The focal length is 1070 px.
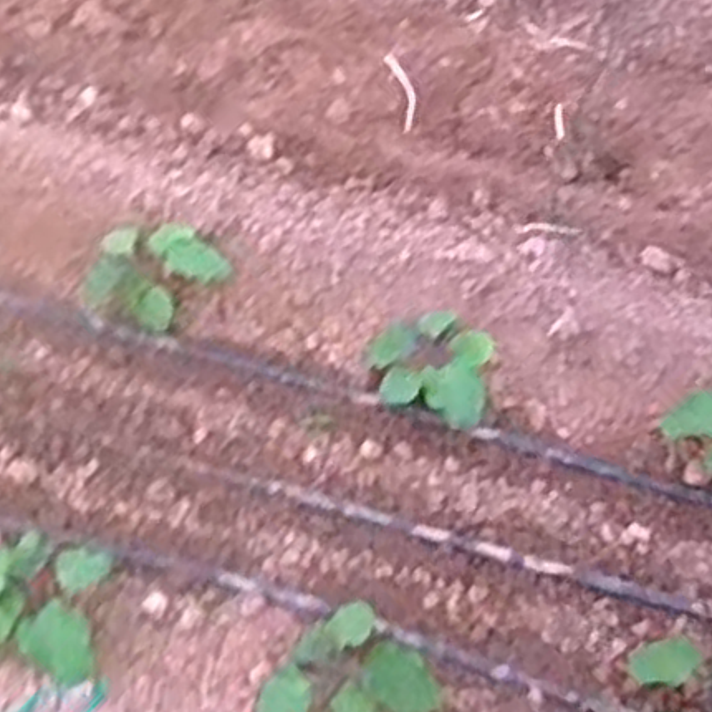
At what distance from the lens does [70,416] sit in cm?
190.0

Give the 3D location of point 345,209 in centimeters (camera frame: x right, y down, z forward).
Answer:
(-1.8, -26.6, 194.8)

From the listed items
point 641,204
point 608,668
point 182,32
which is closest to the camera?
point 608,668

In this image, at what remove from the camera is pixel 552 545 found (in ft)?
5.778

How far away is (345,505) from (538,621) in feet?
1.220

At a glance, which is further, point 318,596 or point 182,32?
point 182,32

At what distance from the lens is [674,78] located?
2.295 m

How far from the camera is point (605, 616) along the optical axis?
1702 mm

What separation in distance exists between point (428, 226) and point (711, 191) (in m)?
0.596

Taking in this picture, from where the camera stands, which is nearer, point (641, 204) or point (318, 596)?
point (318, 596)

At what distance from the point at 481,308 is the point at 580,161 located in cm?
47.8

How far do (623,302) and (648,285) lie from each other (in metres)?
0.095

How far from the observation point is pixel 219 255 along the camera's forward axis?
1939 millimetres

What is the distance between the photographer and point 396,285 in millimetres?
1916

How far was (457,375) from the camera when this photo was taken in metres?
1.829

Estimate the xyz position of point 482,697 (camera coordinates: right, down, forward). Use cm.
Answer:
(19.2, 51.9, 160.3)

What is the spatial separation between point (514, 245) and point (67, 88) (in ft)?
3.196

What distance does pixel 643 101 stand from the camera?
2264mm

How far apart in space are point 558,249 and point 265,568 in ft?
2.608

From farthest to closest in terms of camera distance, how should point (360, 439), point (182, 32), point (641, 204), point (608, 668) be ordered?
point (182, 32)
point (641, 204)
point (360, 439)
point (608, 668)

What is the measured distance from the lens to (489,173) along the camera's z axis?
214.5 cm

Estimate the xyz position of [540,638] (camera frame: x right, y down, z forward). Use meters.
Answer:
(0.297, 0.454, 1.695)
